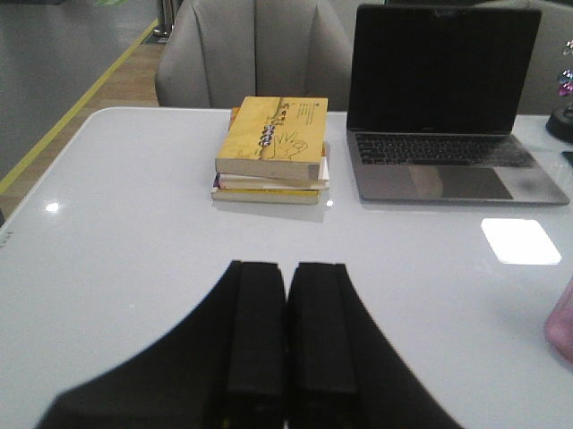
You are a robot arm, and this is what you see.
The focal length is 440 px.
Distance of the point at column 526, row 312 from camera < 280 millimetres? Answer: No.
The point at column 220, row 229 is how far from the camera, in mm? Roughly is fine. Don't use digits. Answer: Five hundred seventy-six millimetres.
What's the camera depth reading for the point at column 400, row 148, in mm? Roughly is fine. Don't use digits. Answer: Seven hundred forty-three millimetres.
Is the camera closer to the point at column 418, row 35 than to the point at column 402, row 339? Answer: No.
